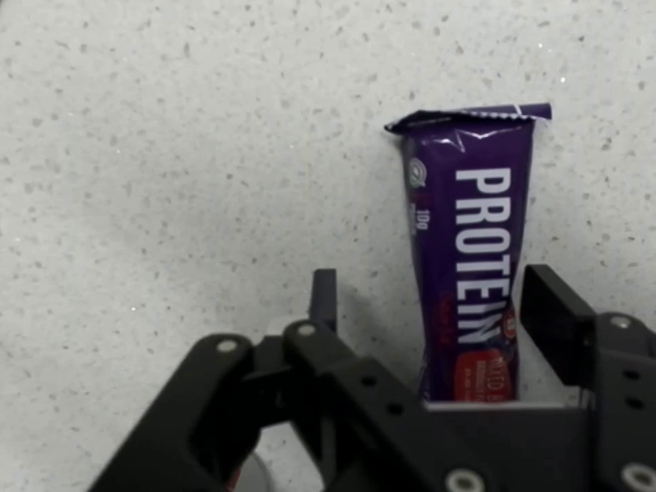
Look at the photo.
> How far does the purple PROTEIN bar @ (475, 225) lie from the point of view of this shot, in millimetres? No need to be exact. Return JSON.
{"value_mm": 155}
> Between the point at (555, 281) and the point at (136, 141), what's closest to the camera? Return JSON.
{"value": "point at (555, 281)"}
> Distance from camera to the point at (500, 265): does it exceed 90 millimetres? Return JSON.
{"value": true}
> which is deeper the point at (600, 93) or the point at (188, 412)
Return JSON.
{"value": "point at (600, 93)"}
> For this image, determine the depth of the point at (96, 48). Use millimetres. No need to be exact. Return JSON.
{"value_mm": 171}
> How far is the point at (581, 227) from me, looking through this camera, in millimetres? No need to be exact. Return JSON.
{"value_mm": 171}
> How far is it from the purple PROTEIN bar @ (475, 225) over to the point at (581, 227), in millimetres? No need to be exact. Return JSON.
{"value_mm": 45}
